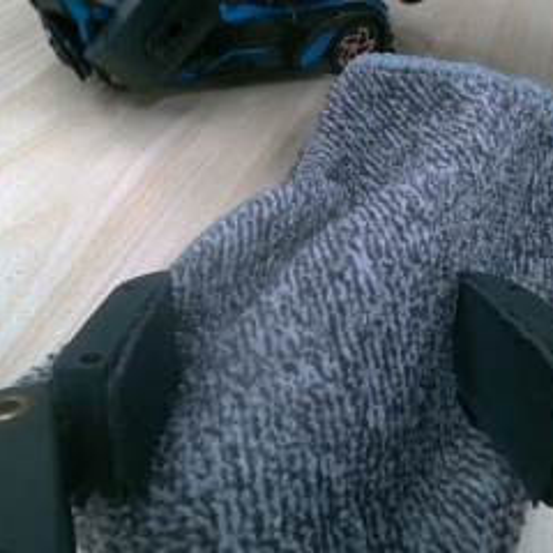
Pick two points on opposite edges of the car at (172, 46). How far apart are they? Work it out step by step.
Physical size ~ 12.6 cm
Opposite edges: (54, 46), (388, 46)
Apparent size = 388 - 54 = 334 px
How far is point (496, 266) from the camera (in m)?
0.11
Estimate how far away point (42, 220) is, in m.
0.15
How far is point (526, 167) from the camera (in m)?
0.12
